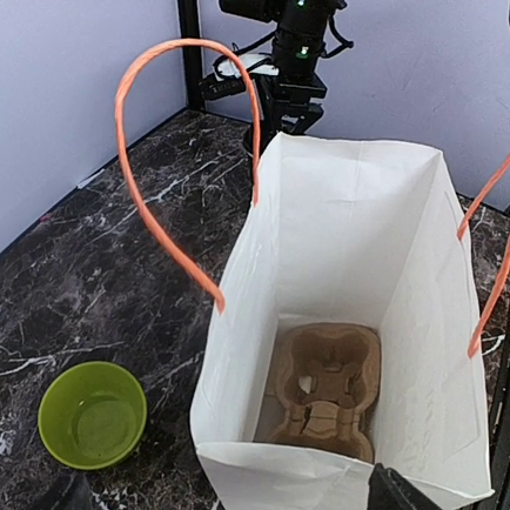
Input: Sorting detections by x descending, would the lime bowl @ x=93, y=408 come before or after an object sitting exactly at the image centre?
Output: after
Input: With x growing to the right, is centre_x minus the lime bowl @ x=93, y=408's x less than zero?
Output: no
